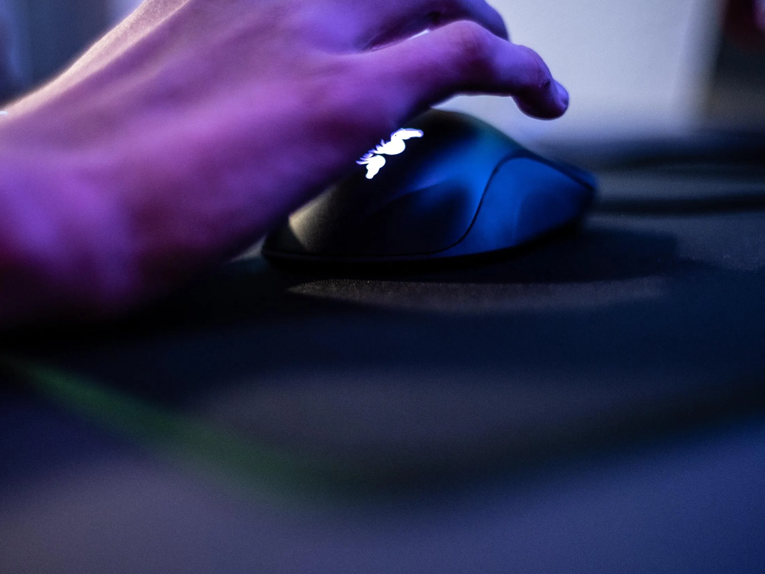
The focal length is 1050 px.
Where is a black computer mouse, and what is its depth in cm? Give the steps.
Location: (436, 197)
Opposite edges: (271, 232), (584, 171)
Apparent size = √((584 - 271)² + (232 - 171)²) = 319 px
True size ≈ 11.3 cm
Distance from the camera = focal length · true size / apparent size = 1050 · 11.3 / 319 = 37.2 cm
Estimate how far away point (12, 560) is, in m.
0.249
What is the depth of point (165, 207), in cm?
31.7
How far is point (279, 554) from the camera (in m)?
0.252
